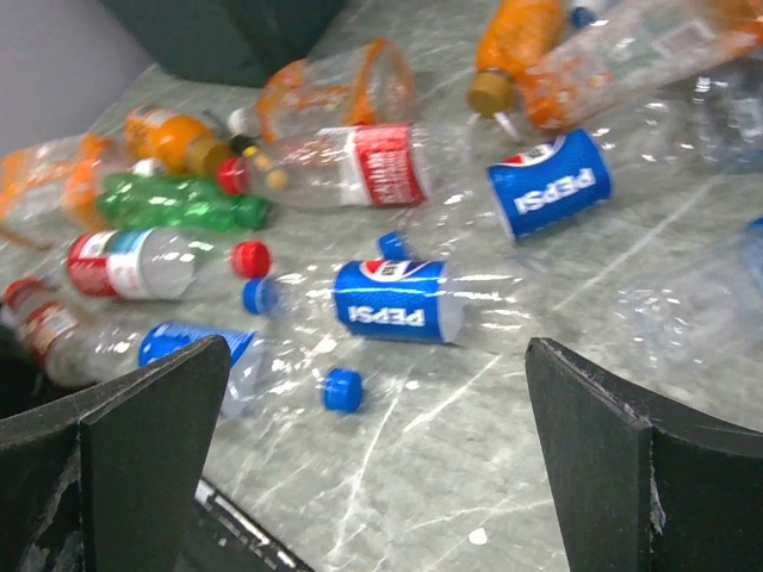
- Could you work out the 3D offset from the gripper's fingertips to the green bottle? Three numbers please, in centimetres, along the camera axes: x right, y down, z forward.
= (-22.9, -9.4, 32.8)
